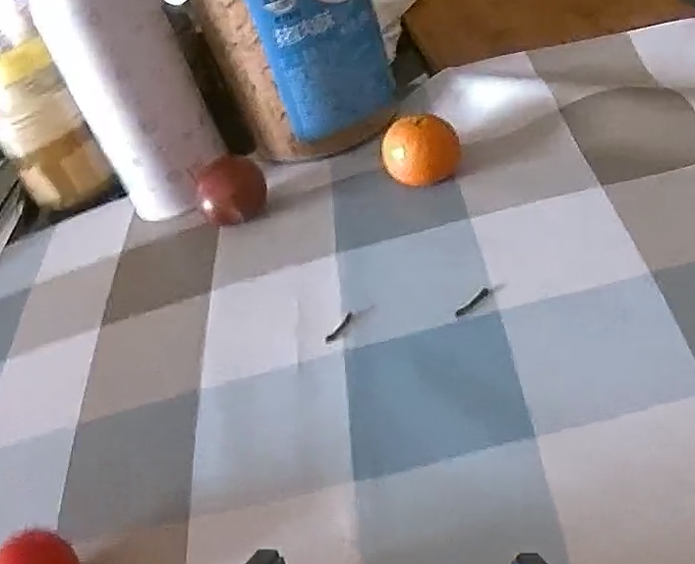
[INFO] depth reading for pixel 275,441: 27.5cm
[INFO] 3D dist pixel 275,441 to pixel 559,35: 30.7cm
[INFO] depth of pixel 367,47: 39.4cm
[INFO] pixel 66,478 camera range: 29.7cm
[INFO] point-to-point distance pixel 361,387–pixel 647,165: 17.8cm
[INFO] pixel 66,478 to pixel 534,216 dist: 24.0cm
